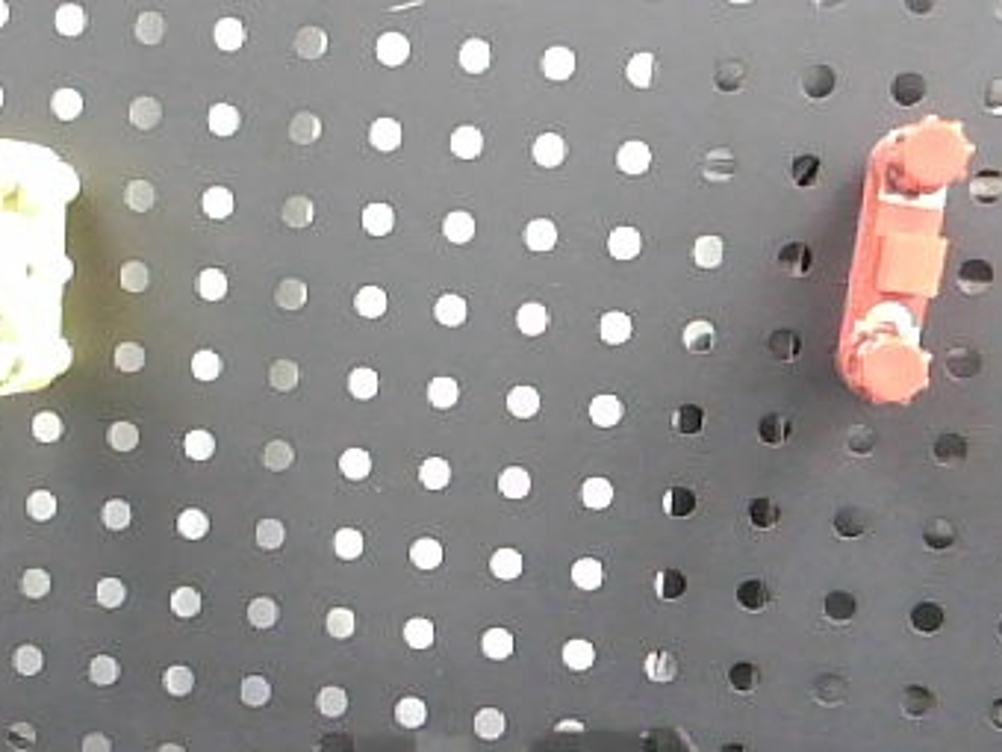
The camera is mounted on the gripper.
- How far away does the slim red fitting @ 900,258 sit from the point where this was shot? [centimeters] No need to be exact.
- 25 centimeters.
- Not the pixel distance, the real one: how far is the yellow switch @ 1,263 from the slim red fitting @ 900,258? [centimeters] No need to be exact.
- 16 centimeters.
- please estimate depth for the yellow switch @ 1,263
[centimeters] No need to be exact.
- 27 centimeters.
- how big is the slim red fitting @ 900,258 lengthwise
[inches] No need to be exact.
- 2 inches.
